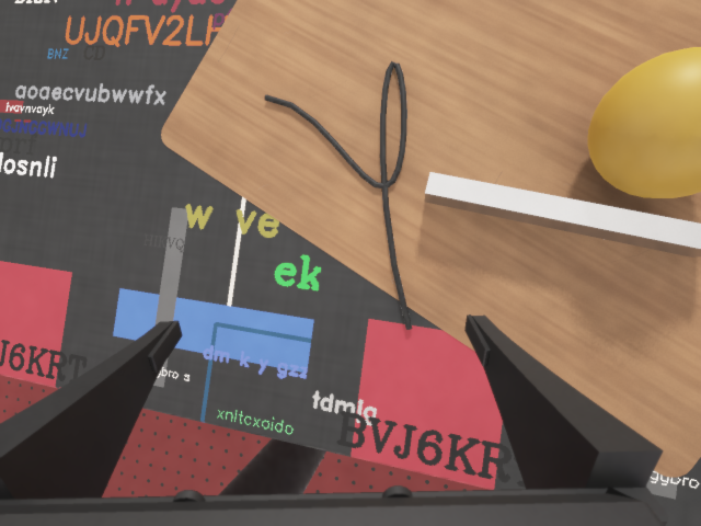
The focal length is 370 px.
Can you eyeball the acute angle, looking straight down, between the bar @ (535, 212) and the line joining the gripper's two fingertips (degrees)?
Around 15 deg.
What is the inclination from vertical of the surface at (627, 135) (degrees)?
Around 28 deg.
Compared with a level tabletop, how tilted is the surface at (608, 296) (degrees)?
Around 0 deg.
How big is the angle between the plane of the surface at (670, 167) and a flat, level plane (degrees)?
Around 54 deg.
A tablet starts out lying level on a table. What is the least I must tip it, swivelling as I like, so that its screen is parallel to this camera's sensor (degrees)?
Around 11 deg.
